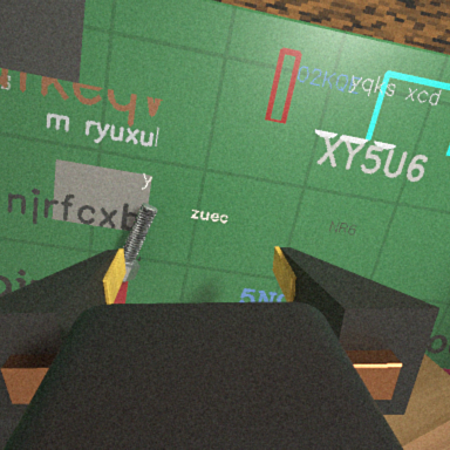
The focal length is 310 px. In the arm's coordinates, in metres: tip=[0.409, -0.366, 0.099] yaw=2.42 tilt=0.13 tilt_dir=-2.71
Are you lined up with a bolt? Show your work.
Bolt: pixel (137, 239)
Going straight down, the gripper lands at: (195, 237)
Gap right in the image ≈ -0.033 m
Gap up in the image ≈ 0.003 m
Image right, in the arm's axes = (cos(yaw), sin(yaw)) = (cos(2.42), sin(2.42)) = (-0.751, 0.661)
Image up, in the arm's axes = (-sin(yaw), cos(yaw)) = (-0.661, -0.751)
Move = gap right * image right + gap up * image up = -0.033 * (-0.751, 0.661) + 0.003 * (-0.661, -0.751) = (0.023, -0.024) m
New position = tip + move = (0.409, -0.366) + (0.023, -0.024) = (0.432, -0.390) m
Distance to move = sqrt(0.023^2 + (-0.024)^2) = 0.033 m
Lined up (within 0.02 m)? 0.033 >= 0.02, so no
